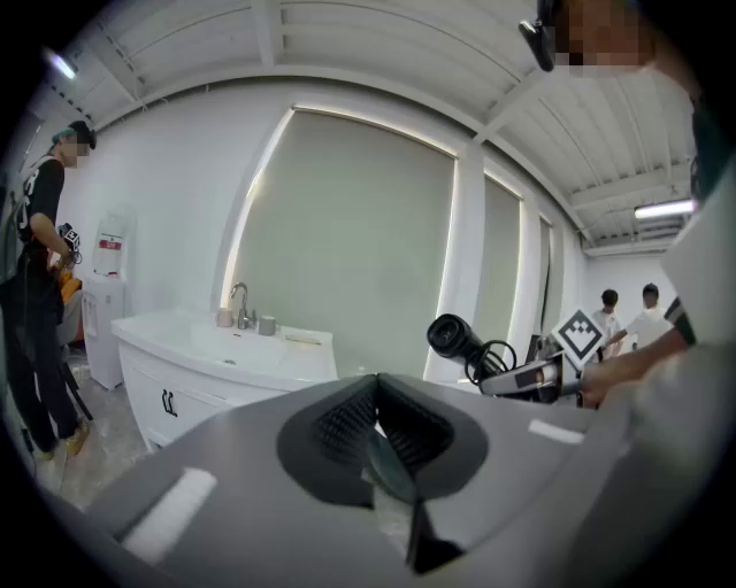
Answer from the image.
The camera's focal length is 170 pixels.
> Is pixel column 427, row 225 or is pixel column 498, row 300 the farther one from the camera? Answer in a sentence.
Pixel column 498, row 300 is further away.
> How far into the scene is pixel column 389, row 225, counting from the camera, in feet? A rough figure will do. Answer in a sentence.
Pixel column 389, row 225 sits about 4 feet away.
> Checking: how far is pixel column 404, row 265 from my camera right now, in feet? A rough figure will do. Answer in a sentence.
Pixel column 404, row 265 sits about 4 feet away.
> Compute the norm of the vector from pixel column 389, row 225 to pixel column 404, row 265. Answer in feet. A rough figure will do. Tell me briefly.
Around 1 foot.
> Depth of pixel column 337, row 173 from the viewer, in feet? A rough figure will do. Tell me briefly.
Approximately 4 feet.
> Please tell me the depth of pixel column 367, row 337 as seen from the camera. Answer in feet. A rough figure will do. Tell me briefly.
About 4 feet.
